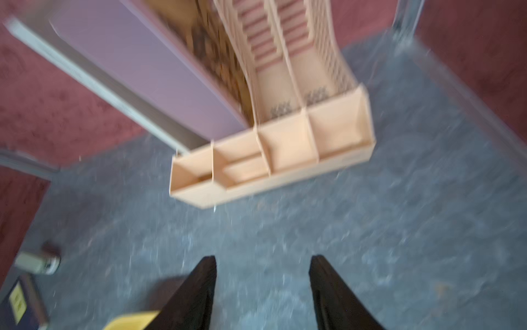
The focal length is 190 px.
> In the direction the gripper is pointing, how far off is the tall tan perforated file organizer near (x=285, y=149)?
Roughly 24.5 centimeters ahead of the tips.
> Align with the tall tan perforated file organizer near (x=285, y=149): left or right?
right
